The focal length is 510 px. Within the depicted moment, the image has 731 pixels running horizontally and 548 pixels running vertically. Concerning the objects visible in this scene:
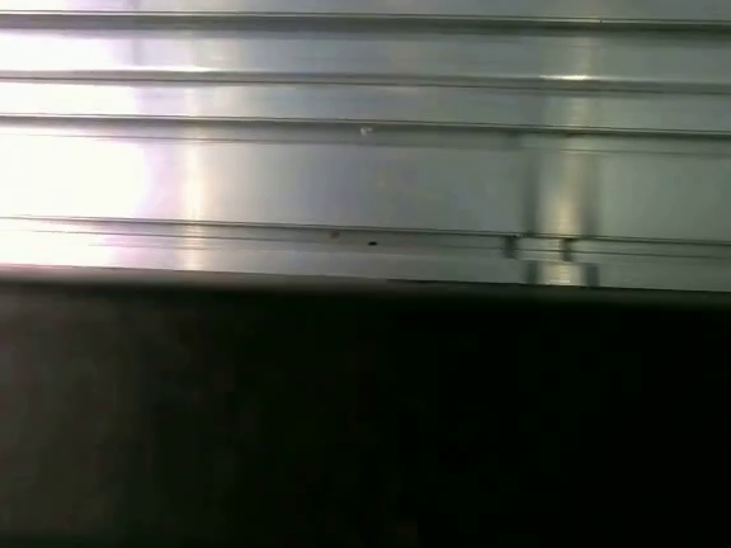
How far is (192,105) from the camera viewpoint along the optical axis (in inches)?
6.40

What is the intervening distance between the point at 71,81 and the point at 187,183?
5.1cm

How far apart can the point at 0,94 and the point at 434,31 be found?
5.67 inches

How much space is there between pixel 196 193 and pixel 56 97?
0.056 meters

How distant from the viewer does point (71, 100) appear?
0.163 metres

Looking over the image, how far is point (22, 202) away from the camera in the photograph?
6.51 inches

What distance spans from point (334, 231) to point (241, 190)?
1.30 inches

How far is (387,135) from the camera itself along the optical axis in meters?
0.162

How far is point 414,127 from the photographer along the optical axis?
161mm

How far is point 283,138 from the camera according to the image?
0.533ft

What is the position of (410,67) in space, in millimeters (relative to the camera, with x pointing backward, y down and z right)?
(-160, -66, 14)

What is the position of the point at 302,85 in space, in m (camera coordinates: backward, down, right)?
(-0.161, -0.061, -0.020)

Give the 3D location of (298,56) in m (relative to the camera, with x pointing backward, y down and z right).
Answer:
(-0.161, -0.070, -0.021)

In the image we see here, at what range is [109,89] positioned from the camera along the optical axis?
0.163m

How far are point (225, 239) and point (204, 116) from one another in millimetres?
41

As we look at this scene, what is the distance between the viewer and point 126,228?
16.5 cm

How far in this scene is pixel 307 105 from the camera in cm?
16.2

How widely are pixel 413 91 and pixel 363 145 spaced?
2.3 cm
